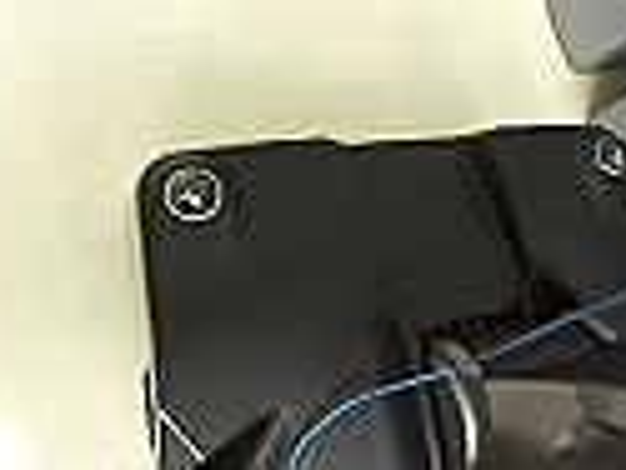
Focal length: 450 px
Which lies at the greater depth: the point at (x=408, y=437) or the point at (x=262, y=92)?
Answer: the point at (x=262, y=92)
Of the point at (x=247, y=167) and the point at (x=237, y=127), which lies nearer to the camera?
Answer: the point at (x=247, y=167)
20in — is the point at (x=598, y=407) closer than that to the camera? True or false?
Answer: true
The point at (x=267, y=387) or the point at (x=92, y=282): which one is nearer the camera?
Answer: the point at (x=267, y=387)
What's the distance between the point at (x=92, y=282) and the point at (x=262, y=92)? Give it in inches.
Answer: 16.2in
